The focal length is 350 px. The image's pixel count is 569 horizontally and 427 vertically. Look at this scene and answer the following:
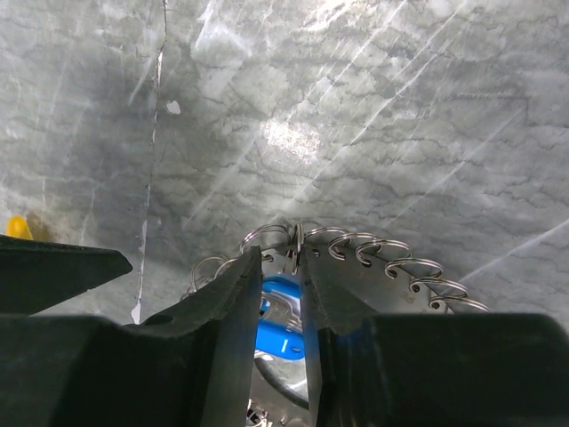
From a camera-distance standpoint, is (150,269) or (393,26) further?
(150,269)

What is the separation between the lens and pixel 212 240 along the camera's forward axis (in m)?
0.175

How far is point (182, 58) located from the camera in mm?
139

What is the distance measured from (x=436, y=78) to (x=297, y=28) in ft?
0.167

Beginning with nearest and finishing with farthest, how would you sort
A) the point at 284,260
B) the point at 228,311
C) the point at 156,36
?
the point at 228,311 < the point at 156,36 < the point at 284,260

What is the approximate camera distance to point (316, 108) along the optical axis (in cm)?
13.2

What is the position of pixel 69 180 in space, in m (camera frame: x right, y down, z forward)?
(-0.119, -0.017, 0.187)

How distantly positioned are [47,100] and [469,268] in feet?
0.681

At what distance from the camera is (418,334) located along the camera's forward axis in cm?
3.3

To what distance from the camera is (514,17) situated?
103mm

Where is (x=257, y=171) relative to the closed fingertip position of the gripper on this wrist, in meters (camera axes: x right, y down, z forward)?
(-0.009, -0.036, 0.001)

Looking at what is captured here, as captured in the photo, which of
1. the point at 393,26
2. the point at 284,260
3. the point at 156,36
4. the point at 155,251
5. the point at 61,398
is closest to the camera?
the point at 61,398

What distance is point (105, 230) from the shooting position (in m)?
0.196

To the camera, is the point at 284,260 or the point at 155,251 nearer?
the point at 284,260

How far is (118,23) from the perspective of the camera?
141 mm

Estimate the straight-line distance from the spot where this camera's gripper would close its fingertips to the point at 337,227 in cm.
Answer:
2.8

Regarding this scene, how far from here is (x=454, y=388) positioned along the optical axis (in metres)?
0.030

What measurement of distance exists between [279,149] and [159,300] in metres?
0.125

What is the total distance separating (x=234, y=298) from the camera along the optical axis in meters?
0.090

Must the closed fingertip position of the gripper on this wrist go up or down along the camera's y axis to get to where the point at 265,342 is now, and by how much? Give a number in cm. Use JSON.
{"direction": "down", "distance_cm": 4.8}

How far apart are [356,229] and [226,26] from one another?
0.309 ft

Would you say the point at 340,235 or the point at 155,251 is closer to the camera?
the point at 340,235

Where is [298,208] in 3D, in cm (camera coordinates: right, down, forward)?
(0.3, -0.1, 15.2)

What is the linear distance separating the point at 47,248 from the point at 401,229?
145mm

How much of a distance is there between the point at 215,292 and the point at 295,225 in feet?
0.222

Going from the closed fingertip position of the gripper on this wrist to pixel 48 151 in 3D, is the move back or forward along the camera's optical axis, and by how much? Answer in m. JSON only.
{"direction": "forward", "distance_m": 0.033}

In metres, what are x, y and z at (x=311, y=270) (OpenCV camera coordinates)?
(0.007, 0.019, 0.111)
